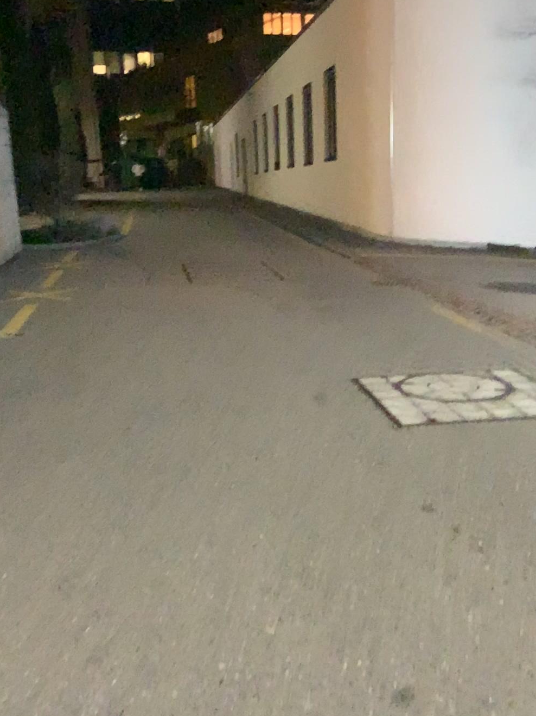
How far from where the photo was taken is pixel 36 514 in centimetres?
362

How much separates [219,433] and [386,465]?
963mm

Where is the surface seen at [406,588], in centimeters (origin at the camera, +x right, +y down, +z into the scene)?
(47, 78, 296)

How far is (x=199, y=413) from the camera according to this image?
497 cm

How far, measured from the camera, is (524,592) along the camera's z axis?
2.93m

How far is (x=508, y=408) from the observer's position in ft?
15.7

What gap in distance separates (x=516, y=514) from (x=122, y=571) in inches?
63.5

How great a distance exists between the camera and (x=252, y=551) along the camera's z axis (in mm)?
3251

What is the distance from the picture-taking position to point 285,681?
2.42 m

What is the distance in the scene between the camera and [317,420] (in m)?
4.82

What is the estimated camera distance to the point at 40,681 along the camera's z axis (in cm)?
242

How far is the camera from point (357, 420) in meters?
4.80

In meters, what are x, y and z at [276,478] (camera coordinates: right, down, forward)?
(0.04, 0.56, 4.02)

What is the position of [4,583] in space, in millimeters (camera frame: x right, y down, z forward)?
(-927, 795, 2999)
